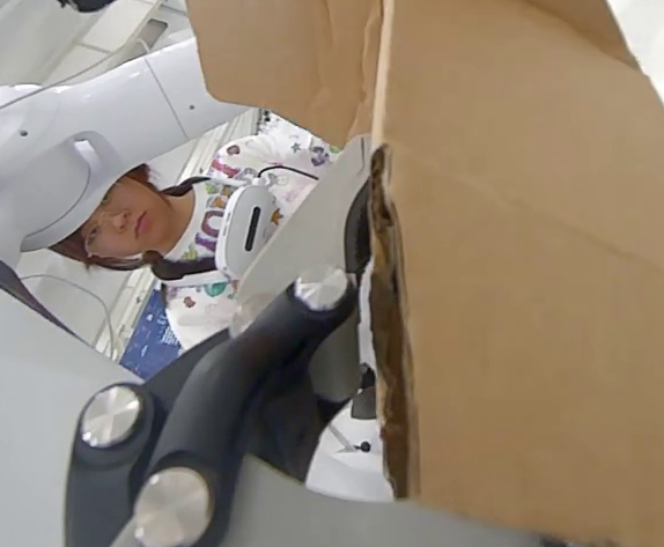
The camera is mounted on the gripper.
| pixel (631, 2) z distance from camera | 0.39 m. |
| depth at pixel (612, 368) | 0.07 m. |
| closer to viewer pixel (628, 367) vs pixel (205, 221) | Pixel (628, 367). |
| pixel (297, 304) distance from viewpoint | 0.08 m. |
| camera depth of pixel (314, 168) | 0.96 m. |
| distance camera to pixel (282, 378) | 0.08 m. |
